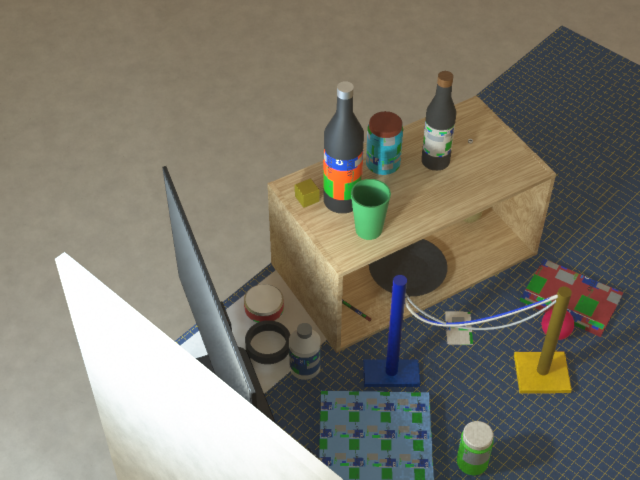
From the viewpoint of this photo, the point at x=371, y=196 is 2.13 metres away.
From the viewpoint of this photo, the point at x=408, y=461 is 2.07 metres away.
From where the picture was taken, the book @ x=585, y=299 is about 2.36 metres away.
